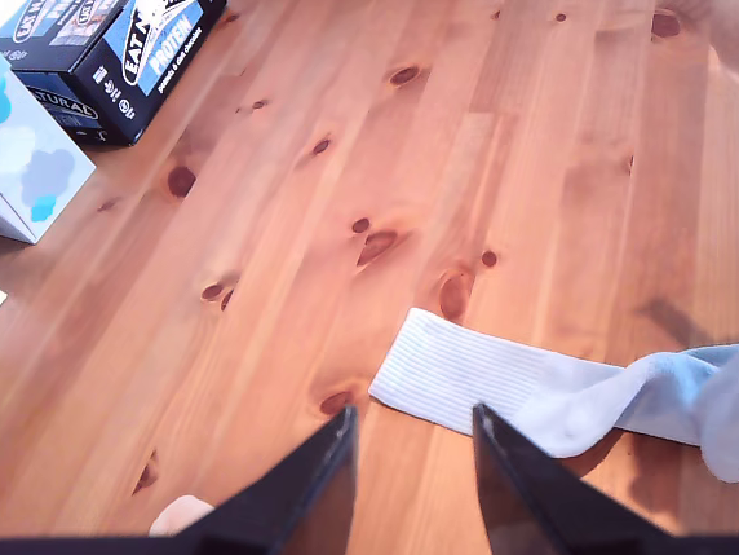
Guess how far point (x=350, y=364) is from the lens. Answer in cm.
40.0 centimeters
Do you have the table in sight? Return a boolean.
True
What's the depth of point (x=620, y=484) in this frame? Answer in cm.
31.4 centimeters
